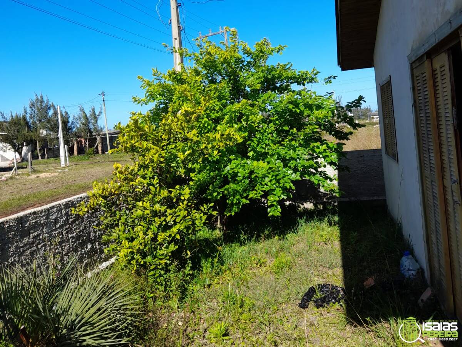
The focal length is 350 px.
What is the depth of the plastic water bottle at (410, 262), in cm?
384.8
